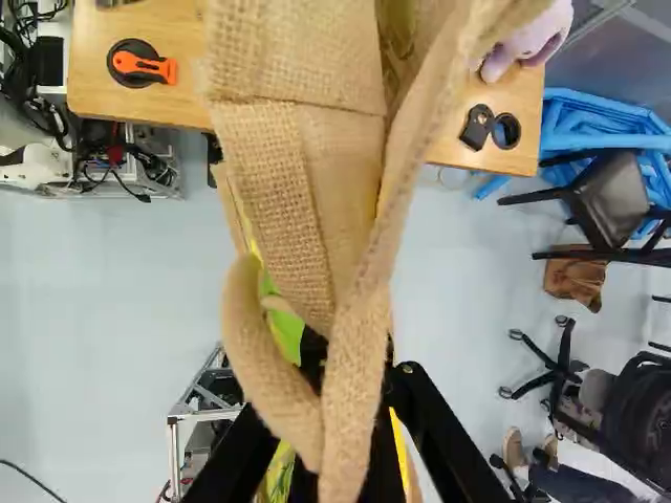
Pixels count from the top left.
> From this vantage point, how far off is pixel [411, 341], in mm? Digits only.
1402
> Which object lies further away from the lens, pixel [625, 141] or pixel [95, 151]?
pixel [625, 141]
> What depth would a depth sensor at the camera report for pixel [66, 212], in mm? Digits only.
1001
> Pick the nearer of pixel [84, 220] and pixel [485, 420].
pixel [84, 220]
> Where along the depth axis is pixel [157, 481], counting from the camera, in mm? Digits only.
1169
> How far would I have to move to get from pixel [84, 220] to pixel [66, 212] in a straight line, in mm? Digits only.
71
